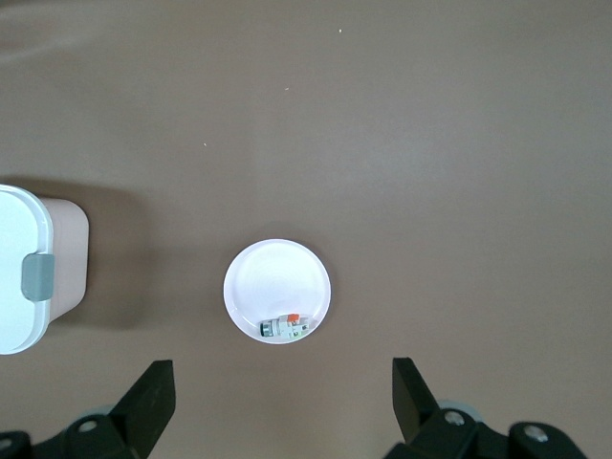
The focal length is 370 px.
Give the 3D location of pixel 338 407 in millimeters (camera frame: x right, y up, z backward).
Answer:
(54, -322, -671)

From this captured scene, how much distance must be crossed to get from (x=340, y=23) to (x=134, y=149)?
0.41 meters

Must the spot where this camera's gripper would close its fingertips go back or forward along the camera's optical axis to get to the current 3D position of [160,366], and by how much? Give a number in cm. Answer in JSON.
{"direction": "back", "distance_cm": 1.8}

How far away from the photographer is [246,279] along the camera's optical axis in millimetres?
641

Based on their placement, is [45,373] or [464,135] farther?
[45,373]

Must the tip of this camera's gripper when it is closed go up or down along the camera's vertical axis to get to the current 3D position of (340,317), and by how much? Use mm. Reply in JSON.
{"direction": "down", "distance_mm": 94}

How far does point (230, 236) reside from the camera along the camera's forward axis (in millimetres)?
644

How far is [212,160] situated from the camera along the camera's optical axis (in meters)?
0.63

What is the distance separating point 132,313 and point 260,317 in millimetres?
233

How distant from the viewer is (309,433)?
67.7 cm

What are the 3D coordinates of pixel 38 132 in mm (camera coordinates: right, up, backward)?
(-465, 170, -632)

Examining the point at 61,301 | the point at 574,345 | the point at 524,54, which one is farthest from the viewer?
the point at 574,345

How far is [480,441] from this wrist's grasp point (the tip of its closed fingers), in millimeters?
87

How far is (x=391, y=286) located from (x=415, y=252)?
71 mm

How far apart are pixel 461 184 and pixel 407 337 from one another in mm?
282

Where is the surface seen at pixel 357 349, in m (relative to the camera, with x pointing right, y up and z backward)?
(0.087, -0.211, -0.659)

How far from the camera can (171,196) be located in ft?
2.10

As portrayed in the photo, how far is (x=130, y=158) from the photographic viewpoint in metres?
0.63

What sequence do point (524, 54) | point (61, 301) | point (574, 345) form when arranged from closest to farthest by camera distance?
point (61, 301)
point (524, 54)
point (574, 345)

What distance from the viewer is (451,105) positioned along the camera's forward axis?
2.014 ft

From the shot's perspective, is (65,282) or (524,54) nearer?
(65,282)

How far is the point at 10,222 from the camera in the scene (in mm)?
491

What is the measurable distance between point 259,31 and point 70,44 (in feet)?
1.05

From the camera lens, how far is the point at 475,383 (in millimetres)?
660

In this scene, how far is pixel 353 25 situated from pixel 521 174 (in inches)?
14.82

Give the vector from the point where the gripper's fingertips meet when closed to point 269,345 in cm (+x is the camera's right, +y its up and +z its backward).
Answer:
(-5.9, -14.5, -49.8)
